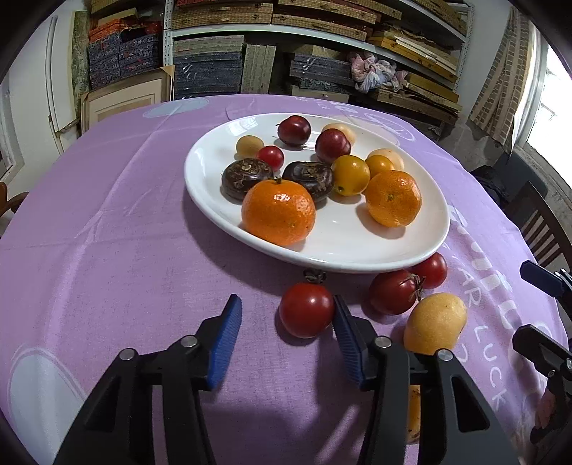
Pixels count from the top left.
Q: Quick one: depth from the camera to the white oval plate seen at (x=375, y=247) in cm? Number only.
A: 16.3
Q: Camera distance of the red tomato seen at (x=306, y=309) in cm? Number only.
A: 10.5
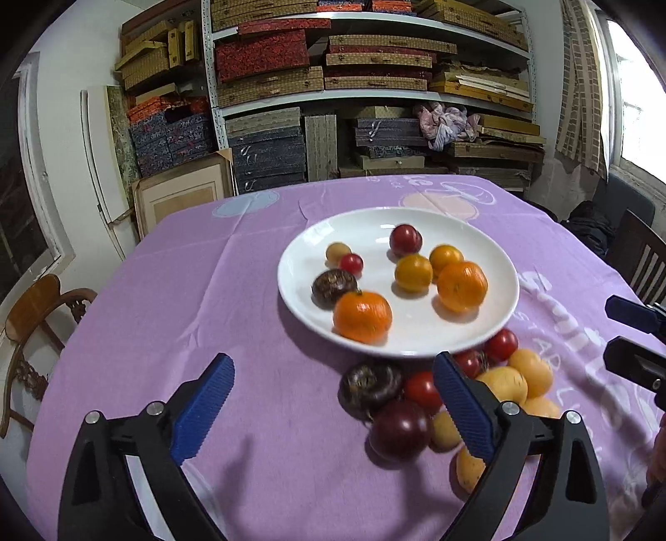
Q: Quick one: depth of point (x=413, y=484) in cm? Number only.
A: 12.3
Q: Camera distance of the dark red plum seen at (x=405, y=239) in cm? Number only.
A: 28.2
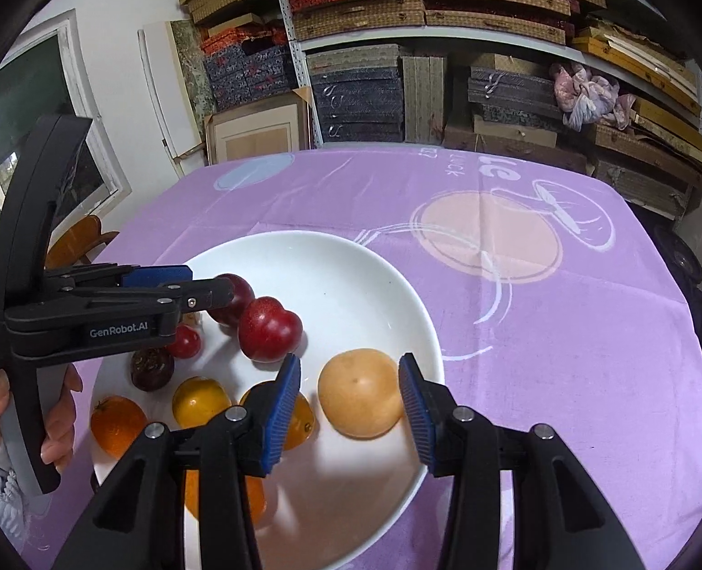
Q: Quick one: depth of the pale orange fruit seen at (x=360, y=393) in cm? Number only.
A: 12.3
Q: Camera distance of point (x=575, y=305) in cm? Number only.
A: 17.7
